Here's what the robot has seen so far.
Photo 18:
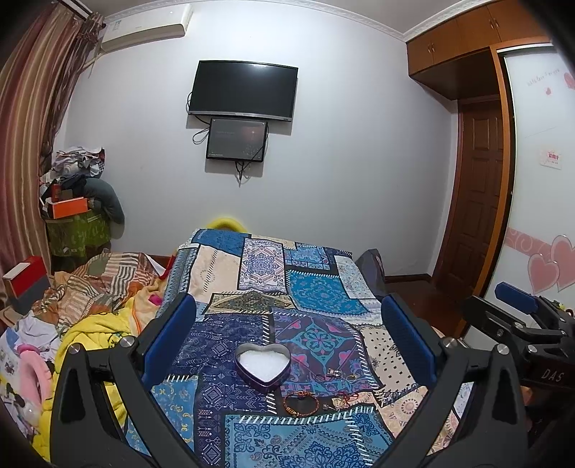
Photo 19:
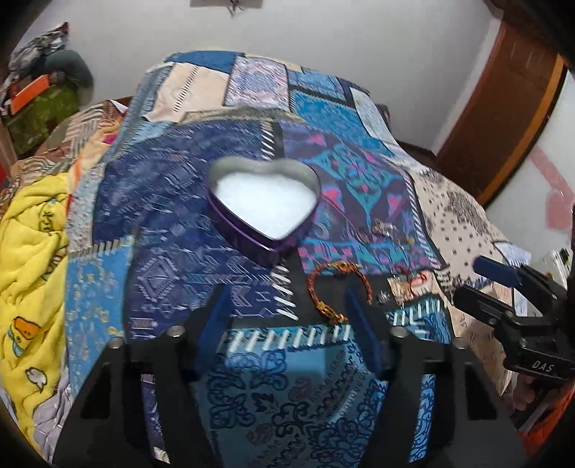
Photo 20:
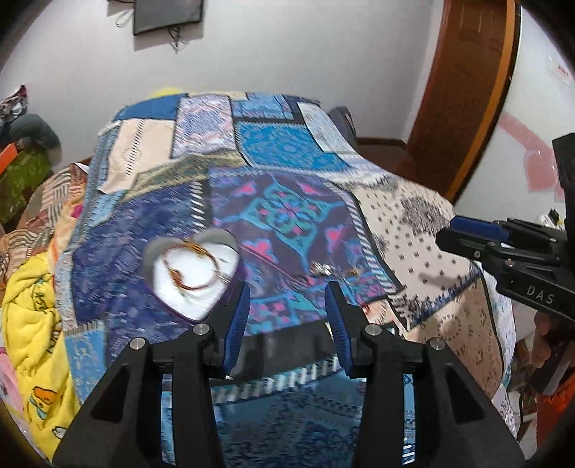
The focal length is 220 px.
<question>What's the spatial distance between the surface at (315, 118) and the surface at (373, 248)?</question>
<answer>0.556 m</answer>
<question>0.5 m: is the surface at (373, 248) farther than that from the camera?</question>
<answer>No</answer>
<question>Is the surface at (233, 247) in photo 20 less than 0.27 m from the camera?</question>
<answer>Yes</answer>
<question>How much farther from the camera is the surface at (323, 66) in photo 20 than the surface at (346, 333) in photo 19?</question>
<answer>1.048 m</answer>
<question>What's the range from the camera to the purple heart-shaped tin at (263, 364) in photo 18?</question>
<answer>0.331 m</answer>
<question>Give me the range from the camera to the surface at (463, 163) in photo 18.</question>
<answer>1.595 m</answer>
